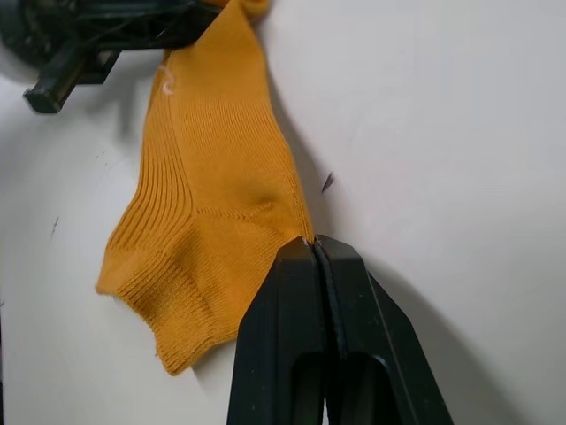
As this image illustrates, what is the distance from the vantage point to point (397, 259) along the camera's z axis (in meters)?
0.098

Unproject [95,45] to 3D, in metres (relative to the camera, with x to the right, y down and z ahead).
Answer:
(-0.097, -0.086, 0.177)

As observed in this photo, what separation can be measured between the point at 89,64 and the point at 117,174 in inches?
2.54

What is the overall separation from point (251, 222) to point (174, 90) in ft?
0.299

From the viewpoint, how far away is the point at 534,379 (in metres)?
0.077

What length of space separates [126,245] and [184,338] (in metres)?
0.047

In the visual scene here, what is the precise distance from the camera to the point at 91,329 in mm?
135

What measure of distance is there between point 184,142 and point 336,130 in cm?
6.6

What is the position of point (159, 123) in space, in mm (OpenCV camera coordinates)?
(-59, -43, 166)

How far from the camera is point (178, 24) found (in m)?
0.172

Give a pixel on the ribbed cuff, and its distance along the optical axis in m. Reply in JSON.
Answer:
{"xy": [167, 284], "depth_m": 0.119}

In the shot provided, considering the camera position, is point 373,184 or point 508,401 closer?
point 508,401

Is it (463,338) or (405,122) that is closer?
(463,338)

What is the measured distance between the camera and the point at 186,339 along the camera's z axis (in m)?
0.110

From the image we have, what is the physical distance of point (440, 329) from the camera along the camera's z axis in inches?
3.43

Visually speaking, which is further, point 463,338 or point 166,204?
point 166,204

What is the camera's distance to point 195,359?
107 millimetres

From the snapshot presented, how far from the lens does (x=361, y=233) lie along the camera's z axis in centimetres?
10.5
